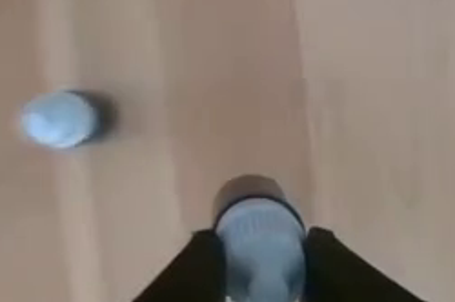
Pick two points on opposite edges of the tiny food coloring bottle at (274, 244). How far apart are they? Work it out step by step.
Actual size ≈ 1.3 cm
Edge pixels: (224, 244), (303, 244)
Apparent size = 303 − 224 = 79 px
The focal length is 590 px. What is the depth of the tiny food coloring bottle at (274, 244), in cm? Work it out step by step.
Distance = focal length × actual size / apparent size = 590 × 1.3 / 79 = 9.7 cm
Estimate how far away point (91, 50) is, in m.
0.217
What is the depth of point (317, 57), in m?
0.205
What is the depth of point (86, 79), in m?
0.218
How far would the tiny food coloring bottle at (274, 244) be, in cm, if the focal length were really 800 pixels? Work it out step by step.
Distance = focal length × actual size / apparent size = 800 × 1.3 / 79 = 13.2 cm
